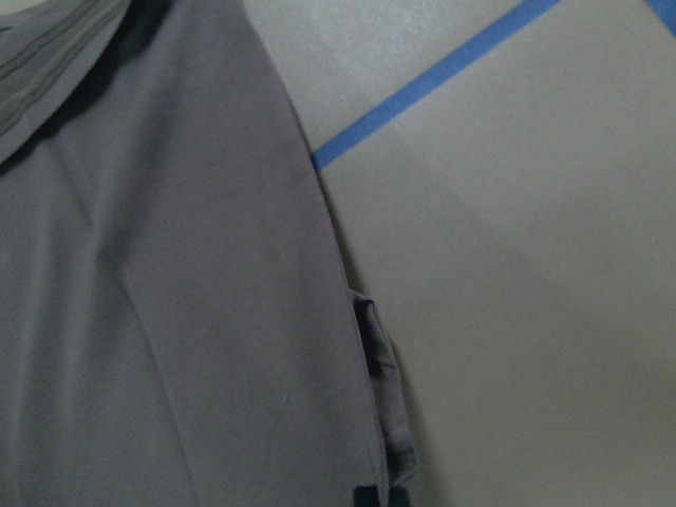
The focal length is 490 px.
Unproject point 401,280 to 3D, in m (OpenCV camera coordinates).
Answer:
(0.028, 0.013, 0.222)

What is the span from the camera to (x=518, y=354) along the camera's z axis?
0.681ft

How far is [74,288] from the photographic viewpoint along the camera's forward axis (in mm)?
262

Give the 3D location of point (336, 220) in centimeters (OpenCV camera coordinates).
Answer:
(-0.1, -1.5, 23.1)

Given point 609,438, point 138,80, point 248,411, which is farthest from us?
point 138,80

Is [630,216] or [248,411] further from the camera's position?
[248,411]

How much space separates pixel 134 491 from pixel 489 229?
217mm

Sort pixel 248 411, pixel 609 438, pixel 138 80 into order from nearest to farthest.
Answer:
pixel 609 438 → pixel 248 411 → pixel 138 80

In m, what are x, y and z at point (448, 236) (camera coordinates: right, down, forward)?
(0.049, -0.007, 0.218)

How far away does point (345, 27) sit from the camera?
0.775ft

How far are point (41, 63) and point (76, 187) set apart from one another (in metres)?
0.07

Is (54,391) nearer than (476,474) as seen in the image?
No

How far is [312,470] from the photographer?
0.718 ft

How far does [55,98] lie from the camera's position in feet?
0.89

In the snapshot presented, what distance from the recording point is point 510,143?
214 millimetres

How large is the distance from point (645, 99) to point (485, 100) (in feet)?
0.21

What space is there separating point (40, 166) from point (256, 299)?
0.496 feet

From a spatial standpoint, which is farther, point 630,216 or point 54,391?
point 54,391

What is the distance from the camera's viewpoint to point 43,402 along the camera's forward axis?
26.4cm

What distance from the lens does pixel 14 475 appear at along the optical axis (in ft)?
0.87

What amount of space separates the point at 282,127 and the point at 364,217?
61 mm

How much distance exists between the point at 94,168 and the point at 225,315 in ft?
0.36

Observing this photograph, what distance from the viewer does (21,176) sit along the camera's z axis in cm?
27.8
